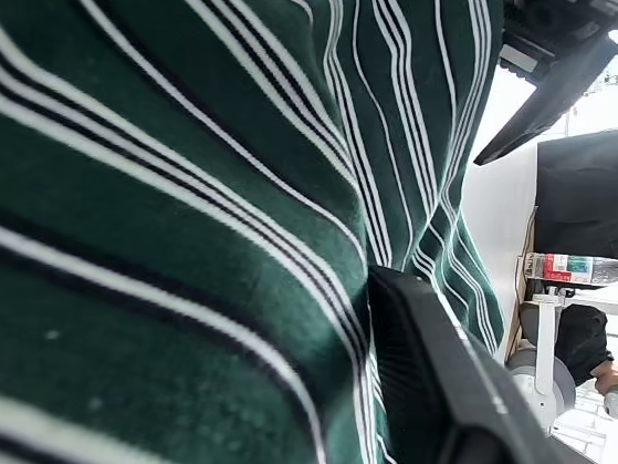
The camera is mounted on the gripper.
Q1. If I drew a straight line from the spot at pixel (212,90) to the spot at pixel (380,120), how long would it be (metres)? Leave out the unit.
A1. 0.062

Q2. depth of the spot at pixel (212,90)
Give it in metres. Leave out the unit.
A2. 0.078

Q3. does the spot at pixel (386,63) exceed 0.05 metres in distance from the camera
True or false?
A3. true

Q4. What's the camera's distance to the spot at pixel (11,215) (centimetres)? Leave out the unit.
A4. 5.8

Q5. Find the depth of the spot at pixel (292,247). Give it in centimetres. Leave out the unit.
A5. 7.5

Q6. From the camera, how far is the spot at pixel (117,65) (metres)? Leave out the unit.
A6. 0.071

